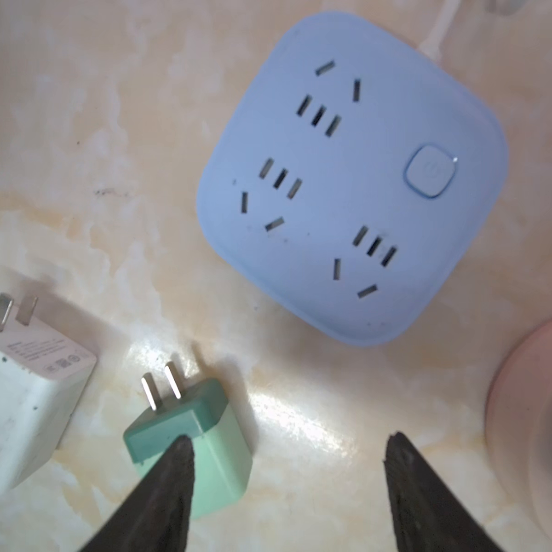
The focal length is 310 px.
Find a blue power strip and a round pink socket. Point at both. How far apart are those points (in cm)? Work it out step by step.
Blue power strip: at (351, 181), depth ≈ 11.3 cm
Round pink socket: at (526, 407), depth ≈ 12.2 cm
Gap in the image plane ≈ 10.8 cm
Depth gap = 12.2 - 11.3 = 0.9 cm
Straight-line distance = sqrt(gap in the image plane^2 + depth gap^2) = sqrt(10.8^2 + 0.9^2) = 10.8 cm
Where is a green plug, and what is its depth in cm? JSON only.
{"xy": [220, 465], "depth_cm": 12.7}
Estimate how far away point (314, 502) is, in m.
0.152
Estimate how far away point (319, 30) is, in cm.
11.1
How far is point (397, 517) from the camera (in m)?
0.084
